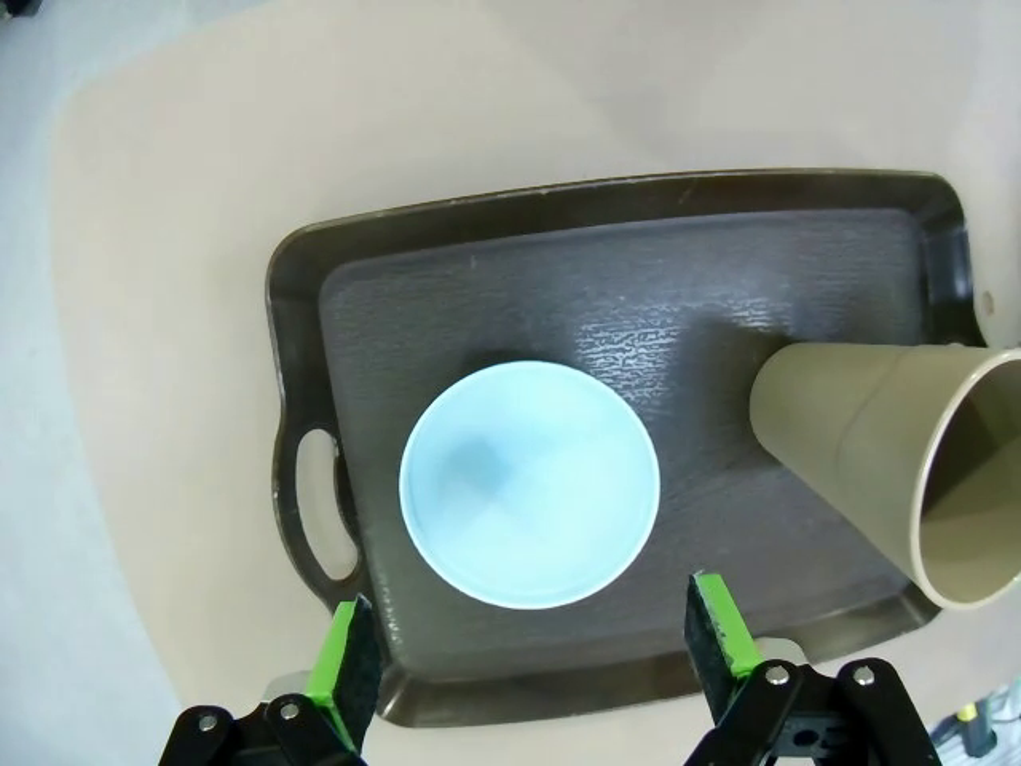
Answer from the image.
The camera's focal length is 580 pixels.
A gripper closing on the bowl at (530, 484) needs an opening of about 11.4 cm.
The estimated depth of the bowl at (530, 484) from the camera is 28.4 cm.
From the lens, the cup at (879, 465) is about 15.8 cm away.
